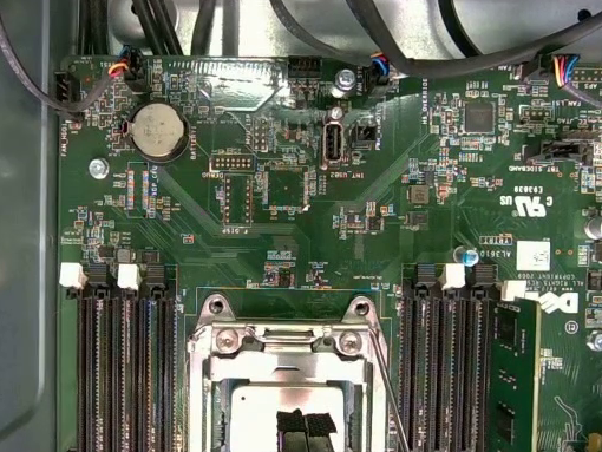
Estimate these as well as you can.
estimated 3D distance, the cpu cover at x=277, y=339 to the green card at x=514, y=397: 0.084 m
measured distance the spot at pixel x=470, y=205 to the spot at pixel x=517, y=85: 0.050 m
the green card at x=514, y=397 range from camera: 0.160 m
